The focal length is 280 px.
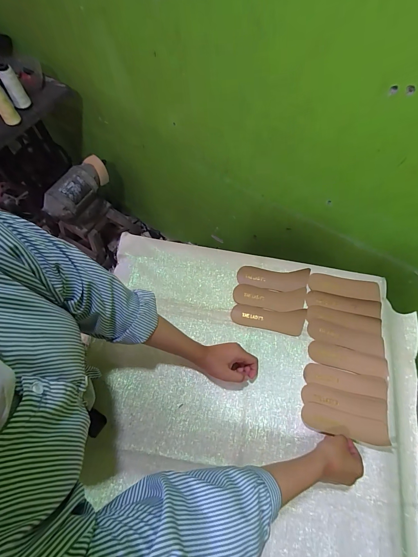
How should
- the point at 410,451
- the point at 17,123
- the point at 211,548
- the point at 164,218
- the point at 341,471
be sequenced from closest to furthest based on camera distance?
the point at 211,548
the point at 341,471
the point at 410,451
the point at 17,123
the point at 164,218

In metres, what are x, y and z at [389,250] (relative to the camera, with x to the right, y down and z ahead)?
(0.484, -0.076, 0.749)

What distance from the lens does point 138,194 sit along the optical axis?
134.2cm

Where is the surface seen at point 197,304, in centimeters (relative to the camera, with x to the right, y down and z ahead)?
(-2.4, 5.6, 61.0)

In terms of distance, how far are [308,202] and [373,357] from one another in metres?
0.441

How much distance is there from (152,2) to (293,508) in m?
1.024

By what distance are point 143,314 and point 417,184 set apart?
61.9 centimetres

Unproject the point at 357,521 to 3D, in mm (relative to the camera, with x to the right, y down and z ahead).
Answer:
(242, 396, 453)

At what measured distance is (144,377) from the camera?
1.779ft

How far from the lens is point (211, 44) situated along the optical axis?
2.025 ft

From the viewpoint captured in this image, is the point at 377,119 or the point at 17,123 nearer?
the point at 377,119

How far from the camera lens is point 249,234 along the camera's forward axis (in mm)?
1067

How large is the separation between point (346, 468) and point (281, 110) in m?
0.721

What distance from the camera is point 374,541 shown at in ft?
1.443

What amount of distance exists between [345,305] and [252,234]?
0.539m

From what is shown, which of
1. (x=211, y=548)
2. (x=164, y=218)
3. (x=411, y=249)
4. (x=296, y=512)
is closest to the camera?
(x=211, y=548)

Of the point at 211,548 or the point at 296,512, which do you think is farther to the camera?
the point at 296,512

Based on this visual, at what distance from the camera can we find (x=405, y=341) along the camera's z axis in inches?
22.86

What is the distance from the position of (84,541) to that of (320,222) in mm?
815

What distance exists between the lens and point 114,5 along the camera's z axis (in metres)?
0.668

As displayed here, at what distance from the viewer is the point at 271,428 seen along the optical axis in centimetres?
50.5

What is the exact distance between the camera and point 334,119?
1.923 ft

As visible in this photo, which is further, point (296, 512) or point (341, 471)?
point (296, 512)
